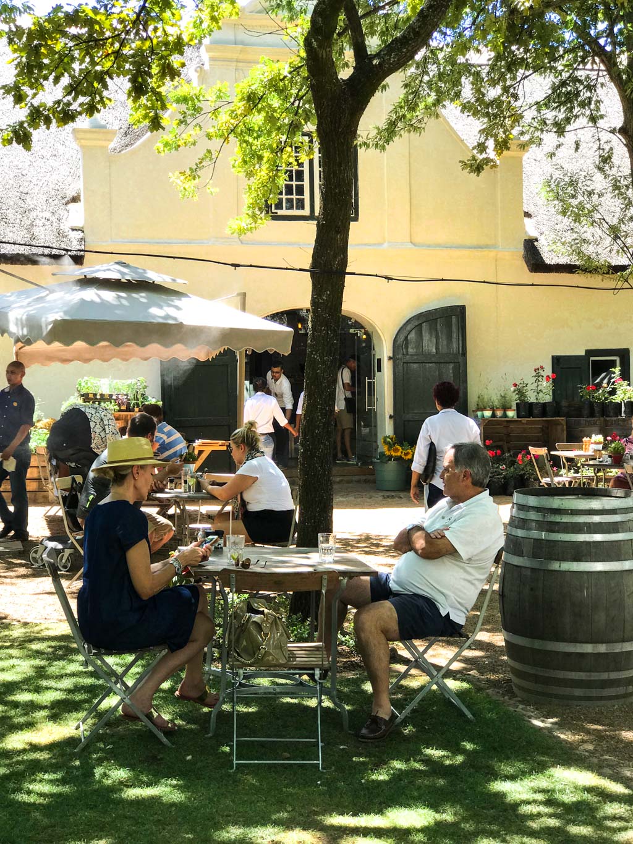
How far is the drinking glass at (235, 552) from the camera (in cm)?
474.6
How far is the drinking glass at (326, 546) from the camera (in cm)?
471.9
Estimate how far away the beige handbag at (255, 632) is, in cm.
437.9
